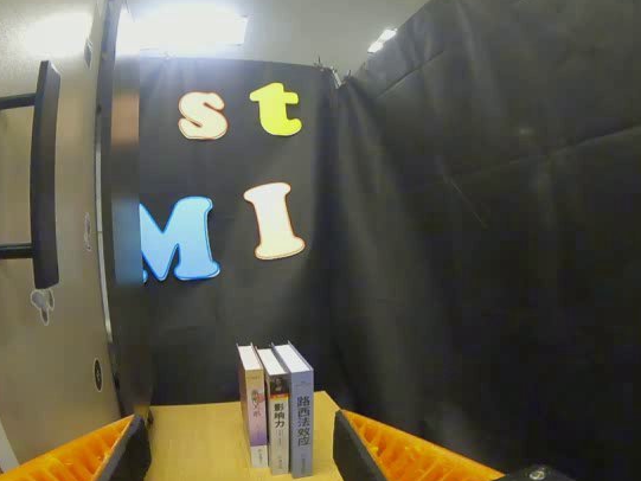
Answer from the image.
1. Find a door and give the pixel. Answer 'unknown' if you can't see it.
(10, 204)
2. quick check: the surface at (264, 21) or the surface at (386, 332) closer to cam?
The surface at (386, 332).
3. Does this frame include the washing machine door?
No.
